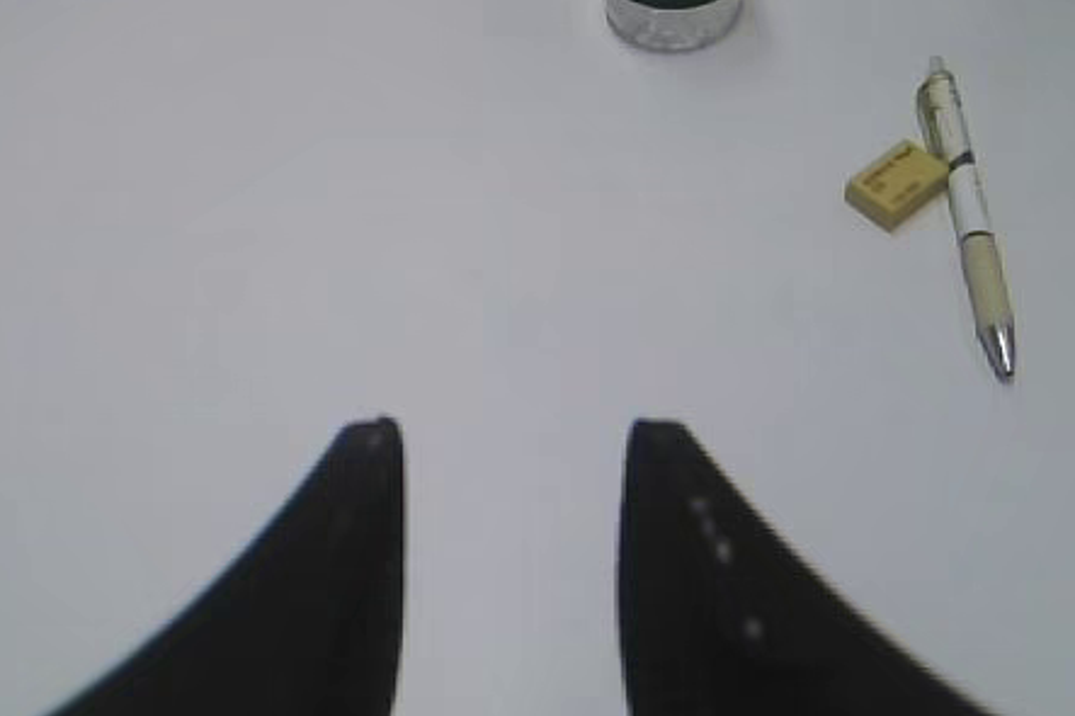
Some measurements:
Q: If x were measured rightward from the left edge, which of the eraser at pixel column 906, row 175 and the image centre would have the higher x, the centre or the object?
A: the object
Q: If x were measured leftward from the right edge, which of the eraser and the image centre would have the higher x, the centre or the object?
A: the centre
